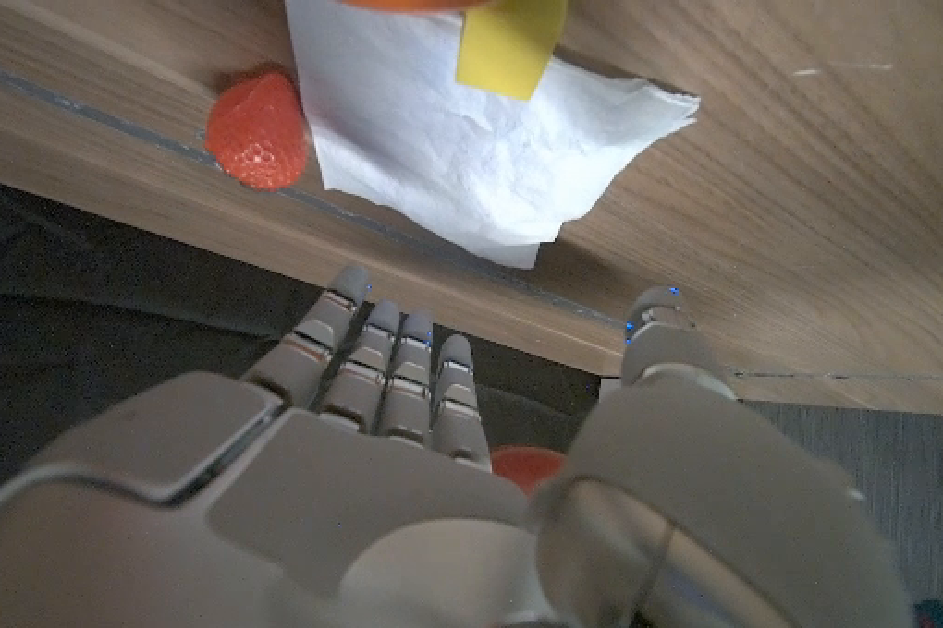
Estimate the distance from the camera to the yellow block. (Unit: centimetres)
11.3 centimetres.

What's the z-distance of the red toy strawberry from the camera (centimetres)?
17.7 centimetres.

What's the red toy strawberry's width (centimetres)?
4.6 centimetres.

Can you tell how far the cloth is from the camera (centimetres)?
18.8 centimetres.

